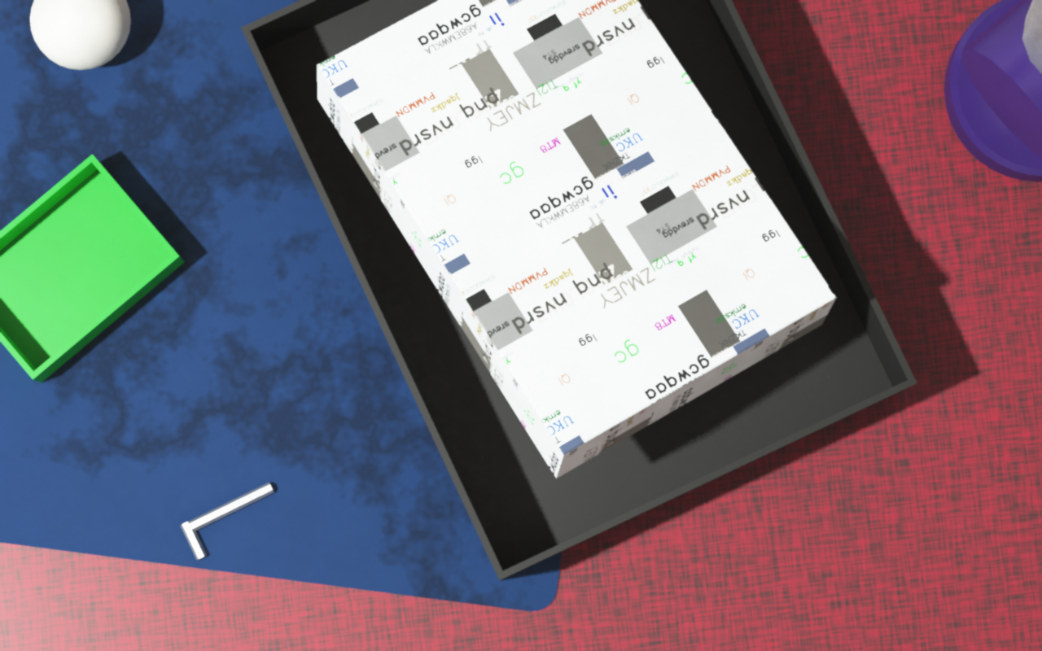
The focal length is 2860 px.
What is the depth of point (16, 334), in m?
1.930
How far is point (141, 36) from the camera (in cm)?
195.3
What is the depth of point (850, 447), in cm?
193.0
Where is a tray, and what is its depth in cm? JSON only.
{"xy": [75, 268], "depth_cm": 193.5}
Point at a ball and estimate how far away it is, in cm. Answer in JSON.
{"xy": [80, 30], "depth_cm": 188.8}
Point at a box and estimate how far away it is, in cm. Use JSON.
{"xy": [573, 209], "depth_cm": 181.1}
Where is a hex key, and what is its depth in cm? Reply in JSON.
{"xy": [220, 513], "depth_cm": 191.6}
